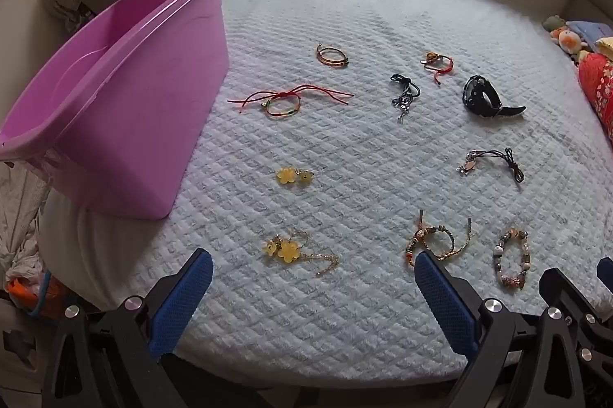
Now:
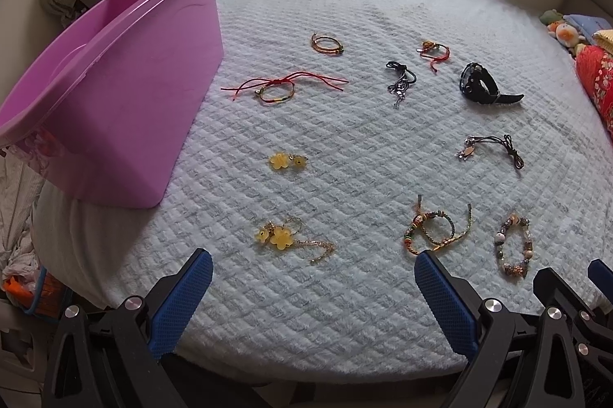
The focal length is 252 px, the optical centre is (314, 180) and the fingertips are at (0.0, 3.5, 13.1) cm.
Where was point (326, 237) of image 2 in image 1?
[331, 251]
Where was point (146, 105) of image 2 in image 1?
[155, 120]
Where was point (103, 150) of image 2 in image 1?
[114, 166]
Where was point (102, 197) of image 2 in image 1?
[111, 208]
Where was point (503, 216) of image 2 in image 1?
[502, 229]
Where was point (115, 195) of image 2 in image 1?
[124, 207]
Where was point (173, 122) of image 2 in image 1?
[181, 134]
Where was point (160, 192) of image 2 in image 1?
[169, 204]
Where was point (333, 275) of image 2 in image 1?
[338, 287]
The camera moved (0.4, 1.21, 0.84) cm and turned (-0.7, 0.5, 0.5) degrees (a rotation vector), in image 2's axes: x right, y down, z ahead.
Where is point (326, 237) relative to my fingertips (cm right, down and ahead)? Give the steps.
In image 1: (331, 251)
Lens distortion: small
Corrected for the turn = (331, 251) rotated by (0.7, -0.5, -0.5) degrees = (329, 248)
Disparity in y = 248 - 237 = 11 px
Pixels from centre = 248 - 180 = 68 px
Depth = (focal length · move down - pixels from centre · move ahead) / disparity = (252 · 1.21 - 68 · 0.84) / 11 = (304.92 - 57.12) / 11 = 247.8 / 11 = 22.5 cm
Right of the camera = (x - centre x) · depth / focal length = (326 - 314) · 22.5 / 252 = 1.1 cm
Down from the camera = (y - centre y) · depth / focal length = (237 - 180) · 22.5 / 252 = 5.1 cm
Offset = (right, down, depth) - fingertips = (1.1, 5.1, 22.5) - (0.0, 3.5, 13.1) = (1.1, 1.6, 9.4) cm
Would closing now pinch that exact spot? no
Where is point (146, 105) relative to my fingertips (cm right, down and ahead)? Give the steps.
In image 1: (155, 120)
Lens distortion: too large to triangulate
Depth by eye ≈ 18.8 cm
Right of the camera ≈ -15.6 cm
Down from the camera ≈ -7.0 cm
Offset = (right, down, depth) - fingertips = (-15.6, -7.0, 18.8) - (0.0, 3.5, 13.1) = (-15.6, -10.5, 5.7) cm
Would closing now pinch that exact spot? no
